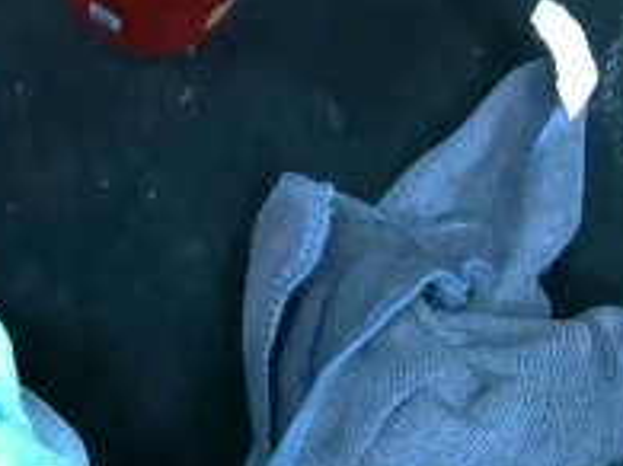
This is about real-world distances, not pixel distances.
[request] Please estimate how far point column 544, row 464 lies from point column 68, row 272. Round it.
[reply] About 0.14 m.
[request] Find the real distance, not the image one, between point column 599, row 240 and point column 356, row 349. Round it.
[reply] About 0.11 m.
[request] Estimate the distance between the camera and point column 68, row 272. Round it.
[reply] About 0.30 m.
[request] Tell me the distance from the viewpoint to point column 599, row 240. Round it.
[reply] About 0.35 m.
